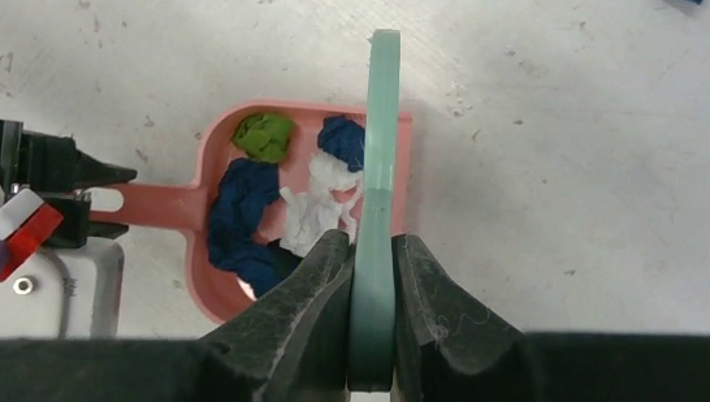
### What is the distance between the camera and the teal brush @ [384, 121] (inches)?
It's roughly 6.5 in from the lens.

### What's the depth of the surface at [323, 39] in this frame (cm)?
It's roughly 37.7 cm from the lens.

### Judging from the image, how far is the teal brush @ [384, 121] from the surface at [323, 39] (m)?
Estimated: 0.230 m.

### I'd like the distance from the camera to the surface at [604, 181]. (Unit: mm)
The camera is 362 mm from the surface at [604, 181].

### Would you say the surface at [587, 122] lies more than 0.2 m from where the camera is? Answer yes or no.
yes

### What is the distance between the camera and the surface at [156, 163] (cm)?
Its depth is about 40.7 cm.

